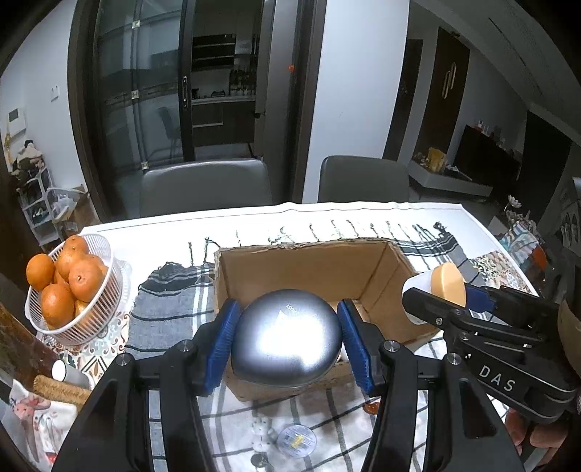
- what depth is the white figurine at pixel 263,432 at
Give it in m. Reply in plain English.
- Measured from the camera, the white figurine at pixel 263,432 is 0.201 m away.
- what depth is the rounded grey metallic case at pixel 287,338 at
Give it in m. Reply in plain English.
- Measured from the camera, the rounded grey metallic case at pixel 287,338 is 0.092 m away.
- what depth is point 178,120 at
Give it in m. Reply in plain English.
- Measured from the camera, point 178,120 is 1.083 m away.
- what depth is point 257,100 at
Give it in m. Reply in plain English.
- Measured from the camera, point 257,100 is 1.232 m away.
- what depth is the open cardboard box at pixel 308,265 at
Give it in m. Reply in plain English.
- Measured from the camera, the open cardboard box at pixel 308,265 is 0.285 m away.
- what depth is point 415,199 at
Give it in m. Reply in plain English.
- Measured from the camera, point 415,199 is 2.305 m away.
